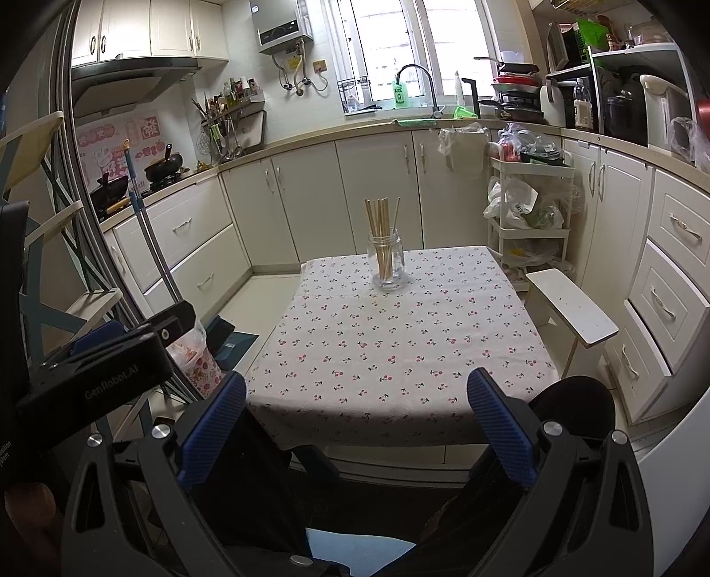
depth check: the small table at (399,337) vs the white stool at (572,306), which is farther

The white stool

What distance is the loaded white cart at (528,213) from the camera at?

36.1 inches

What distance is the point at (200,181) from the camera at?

48.8 inches

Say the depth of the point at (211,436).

3.2 inches

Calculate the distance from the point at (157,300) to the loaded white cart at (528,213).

65.9 inches

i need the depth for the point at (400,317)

21.1 inches

